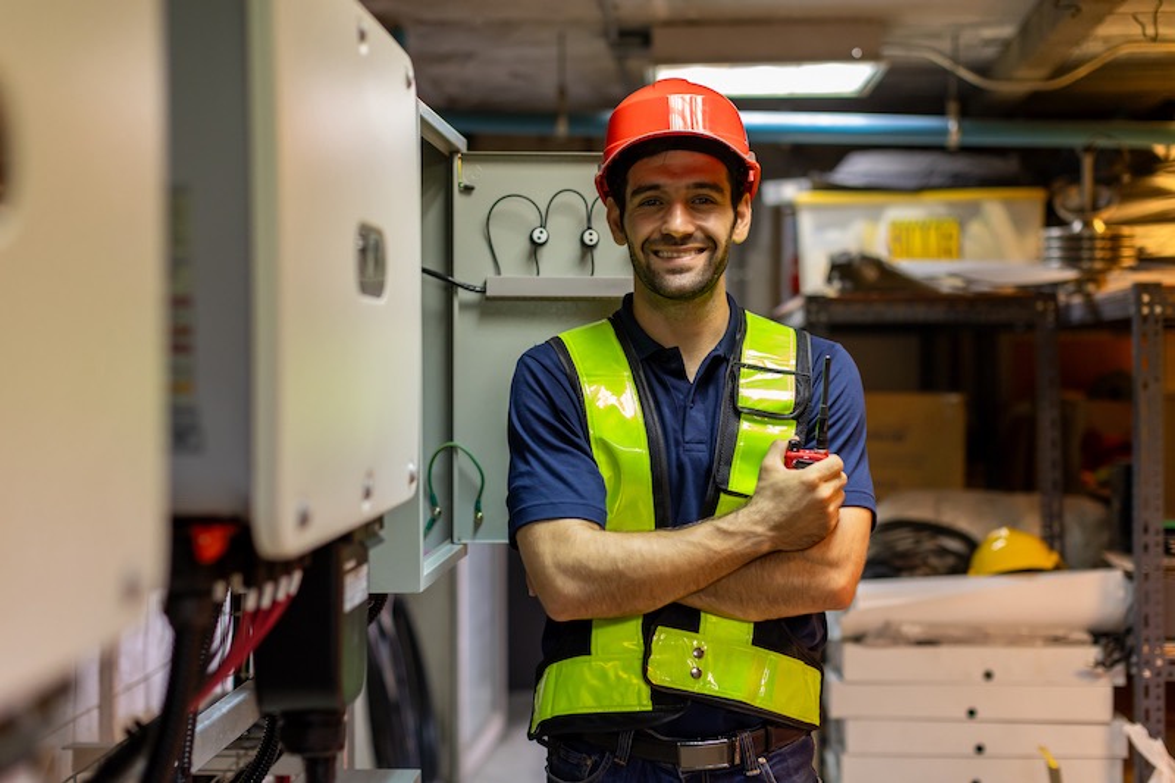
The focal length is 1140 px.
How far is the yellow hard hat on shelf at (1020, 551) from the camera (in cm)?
284.8
